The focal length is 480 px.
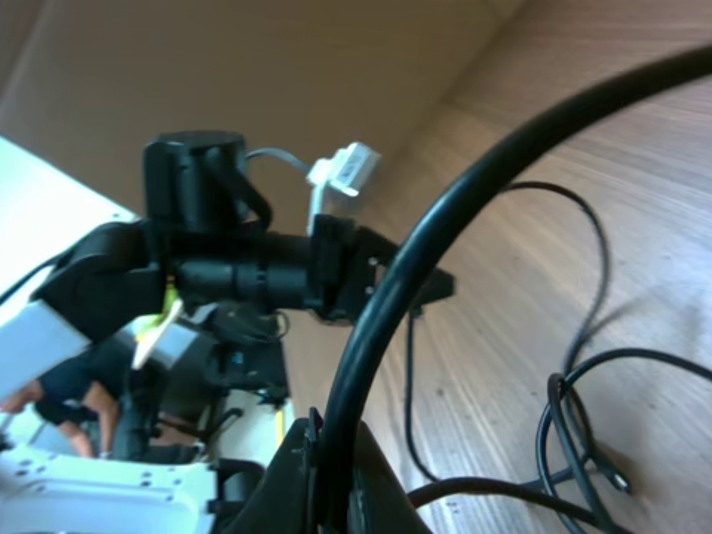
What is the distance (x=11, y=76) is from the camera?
2.468ft

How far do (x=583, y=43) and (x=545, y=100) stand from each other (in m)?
0.09

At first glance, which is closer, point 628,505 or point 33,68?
point 628,505

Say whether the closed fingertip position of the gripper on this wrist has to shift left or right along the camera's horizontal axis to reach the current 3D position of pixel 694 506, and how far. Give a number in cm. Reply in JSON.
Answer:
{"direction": "right", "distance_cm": 22.4}

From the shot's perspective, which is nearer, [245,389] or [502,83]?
[502,83]

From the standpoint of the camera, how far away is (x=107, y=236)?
0.33 metres

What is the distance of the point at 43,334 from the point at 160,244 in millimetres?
101

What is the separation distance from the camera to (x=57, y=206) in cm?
237.1

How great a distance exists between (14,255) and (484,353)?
2752 mm

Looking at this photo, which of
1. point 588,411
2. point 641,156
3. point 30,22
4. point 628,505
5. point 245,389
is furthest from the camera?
point 245,389

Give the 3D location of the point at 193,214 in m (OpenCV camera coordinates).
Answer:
(-0.110, -0.036, 0.321)

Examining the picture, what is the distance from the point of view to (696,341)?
36.6 cm

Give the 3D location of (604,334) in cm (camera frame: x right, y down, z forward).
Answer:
(21.4, 5.8, 42.3)

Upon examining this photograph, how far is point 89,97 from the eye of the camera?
2.571ft

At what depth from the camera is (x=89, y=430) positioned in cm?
250.3

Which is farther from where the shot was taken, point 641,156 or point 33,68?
point 33,68

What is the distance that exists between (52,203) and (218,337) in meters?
1.08

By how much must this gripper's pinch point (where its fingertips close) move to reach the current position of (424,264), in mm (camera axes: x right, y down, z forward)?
(16, -35, -16)

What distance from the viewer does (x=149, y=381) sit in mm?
2511

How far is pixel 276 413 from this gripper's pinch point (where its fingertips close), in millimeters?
2401

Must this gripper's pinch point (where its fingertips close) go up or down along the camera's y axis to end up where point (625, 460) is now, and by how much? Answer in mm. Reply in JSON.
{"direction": "down", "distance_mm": 109}

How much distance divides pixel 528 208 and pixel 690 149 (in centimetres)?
16.5

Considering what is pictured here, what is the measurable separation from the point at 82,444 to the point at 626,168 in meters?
2.86

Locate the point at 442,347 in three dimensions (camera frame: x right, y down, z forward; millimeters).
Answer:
(101, 95, 569)

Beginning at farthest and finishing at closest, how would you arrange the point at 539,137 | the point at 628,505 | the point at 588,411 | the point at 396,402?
1. the point at 396,402
2. the point at 588,411
3. the point at 628,505
4. the point at 539,137

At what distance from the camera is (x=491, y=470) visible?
44.3cm

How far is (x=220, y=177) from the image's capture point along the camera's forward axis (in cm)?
31.4
